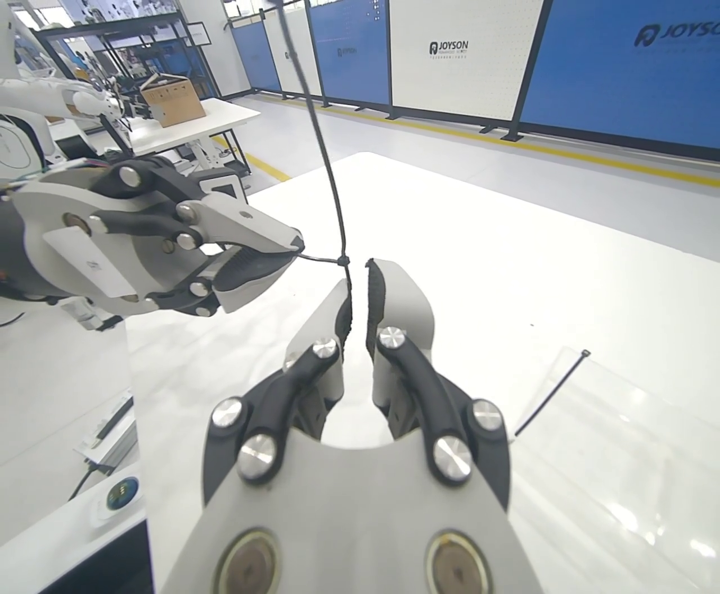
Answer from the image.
Looking through the camera, the white tabletop near (507,253) is about 34.0 cm away.
Measured from the camera, the closer of the spot at pixel (382,104) and the spot at pixel (517,174) is the spot at pixel (517,174).
Subtracting the depth of the spot at pixel (517,248) from that of the spot at pixel (130,508) gives 13.7 cm.
In this photo, of the spot at pixel (556,551) and the spot at pixel (208,110), the one closer to the camera is the spot at pixel (556,551).
From where the picture was taken, the spot at pixel (608,339) is about 24.2 cm away.
Going straight from the spot at pixel (208,110) to the spot at pixel (517,248) covers 188.9 cm.
